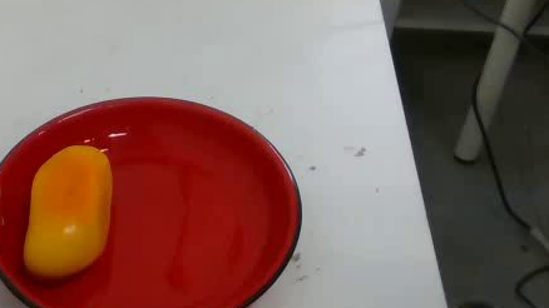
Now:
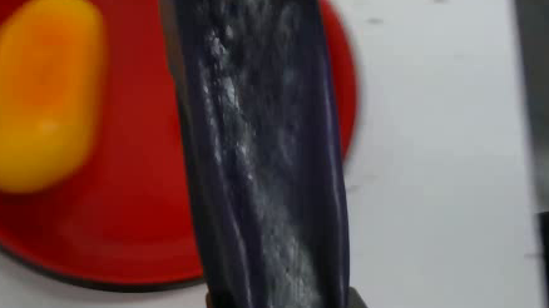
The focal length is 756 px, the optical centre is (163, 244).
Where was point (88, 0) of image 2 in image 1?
[103, 152]
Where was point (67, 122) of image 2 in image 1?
[87, 222]
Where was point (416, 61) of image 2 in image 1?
[345, 193]
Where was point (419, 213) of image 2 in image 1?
[352, 293]
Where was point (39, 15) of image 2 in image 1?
[69, 157]
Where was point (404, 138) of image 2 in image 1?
[338, 243]
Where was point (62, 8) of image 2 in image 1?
[84, 151]
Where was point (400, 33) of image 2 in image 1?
[332, 174]
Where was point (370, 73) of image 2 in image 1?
[311, 200]
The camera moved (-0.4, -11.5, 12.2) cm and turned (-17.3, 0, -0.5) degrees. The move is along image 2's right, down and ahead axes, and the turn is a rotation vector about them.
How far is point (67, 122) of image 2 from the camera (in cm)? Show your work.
In image 1: (87, 222)
Lens distortion: small
With the camera's turn undone = (87, 222) rotated by (17.3, 0, 0.5) degrees = (84, -17)
Shift in y = -17 − 122 = -139 px
Pixels from centre = -17 − 244 = -261 px
Depth = (focal length × move down − pixels from centre × move ahead) / shift = (756 × (-11.5) − (-261) × 12.2) / (-139) = (-8694 − (-3184.2)) / (-139) = -5509.8 / (-139) = 39.6 cm
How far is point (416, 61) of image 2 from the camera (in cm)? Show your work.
In image 1: (345, 193)
Lens distortion: small
With the camera's turn undone = (345, 193) rotated by (17.3, 0, 0.5) degrees = (359, -47)
Shift in y = -47 − 61 = -108 px
Pixels from centre = -47 − 244 = -291 px
Depth = (focal length × move down − pixels from centre × move ahead) / shift = (756 × (-11.5) − (-291) × 12.2) / (-108) = (-8694 − (-3550.2)) / (-108) = -5143.8 / (-108) = 47.6 cm
